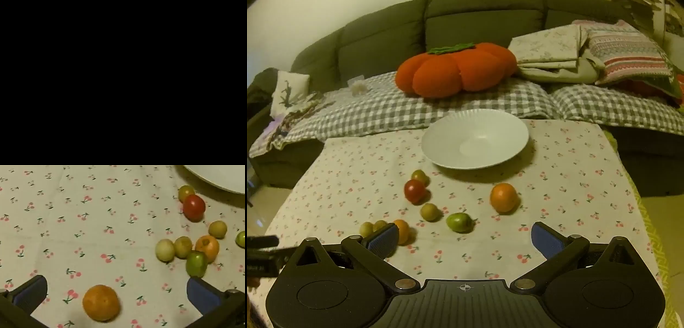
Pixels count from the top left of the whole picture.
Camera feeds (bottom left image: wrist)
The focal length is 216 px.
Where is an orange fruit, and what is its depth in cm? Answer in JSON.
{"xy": [101, 306], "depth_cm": 19.7}
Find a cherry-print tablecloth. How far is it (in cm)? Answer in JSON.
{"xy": [62, 206], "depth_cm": 31.0}
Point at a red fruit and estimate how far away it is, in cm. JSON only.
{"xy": [194, 207], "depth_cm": 31.1}
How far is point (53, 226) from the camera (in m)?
0.283
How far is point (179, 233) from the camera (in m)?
0.302
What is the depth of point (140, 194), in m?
0.344
